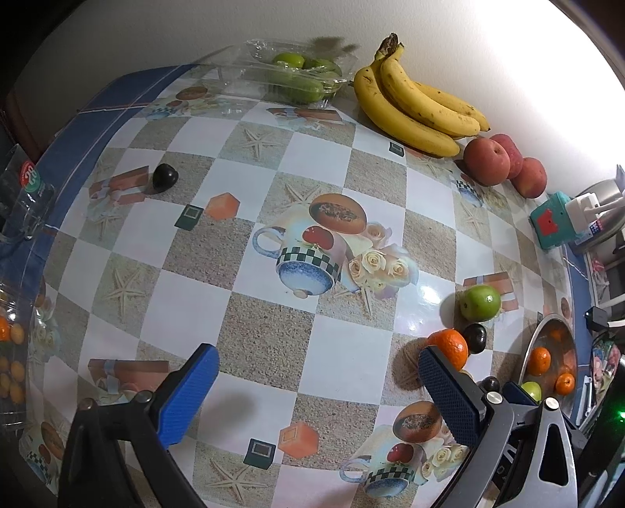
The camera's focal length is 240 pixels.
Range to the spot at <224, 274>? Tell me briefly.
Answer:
The estimated depth of the spot at <224, 274> from the camera is 18 centimetres.
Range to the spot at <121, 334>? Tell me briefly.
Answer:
The estimated depth of the spot at <121, 334> from the camera is 15 centimetres.
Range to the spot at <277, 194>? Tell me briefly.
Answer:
The estimated depth of the spot at <277, 194> from the camera is 21 centimetres.
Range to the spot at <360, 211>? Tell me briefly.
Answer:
The estimated depth of the spot at <360, 211> from the camera is 22 centimetres.
